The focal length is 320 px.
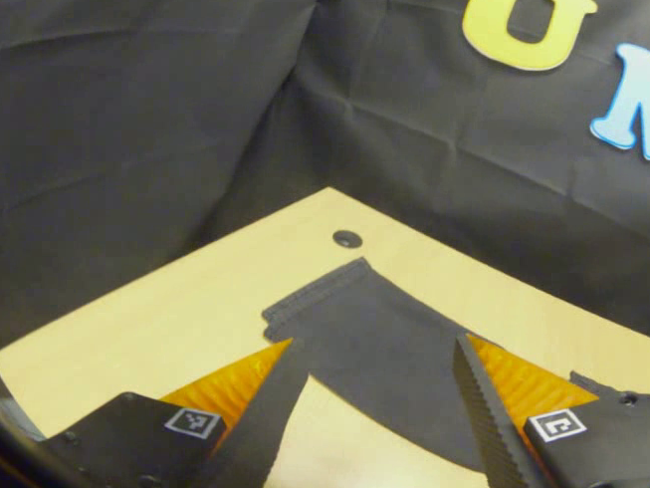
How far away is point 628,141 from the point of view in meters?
0.45

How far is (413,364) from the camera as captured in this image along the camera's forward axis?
15.75 inches

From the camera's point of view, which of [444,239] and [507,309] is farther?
[444,239]

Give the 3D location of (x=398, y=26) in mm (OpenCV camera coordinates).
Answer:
(199, -753, 742)

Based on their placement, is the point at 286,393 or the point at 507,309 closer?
the point at 286,393

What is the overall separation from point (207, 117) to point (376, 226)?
77.5 cm

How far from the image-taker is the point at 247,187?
143.5cm

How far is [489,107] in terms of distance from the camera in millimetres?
682

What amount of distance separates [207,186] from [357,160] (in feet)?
2.04

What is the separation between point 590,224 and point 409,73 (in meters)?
0.71

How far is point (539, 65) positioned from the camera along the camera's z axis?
0.54 meters

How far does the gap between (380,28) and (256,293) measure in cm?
94.8

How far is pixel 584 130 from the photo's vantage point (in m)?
0.53

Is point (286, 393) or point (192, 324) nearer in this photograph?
point (286, 393)

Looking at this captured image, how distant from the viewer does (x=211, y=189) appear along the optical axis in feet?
4.07

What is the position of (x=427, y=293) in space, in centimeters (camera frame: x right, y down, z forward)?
(18.1, 10.5, 54.8)

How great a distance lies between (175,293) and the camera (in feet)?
1.41

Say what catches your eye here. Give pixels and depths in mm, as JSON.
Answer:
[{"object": "cuff", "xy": [322, 297], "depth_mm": 481}]
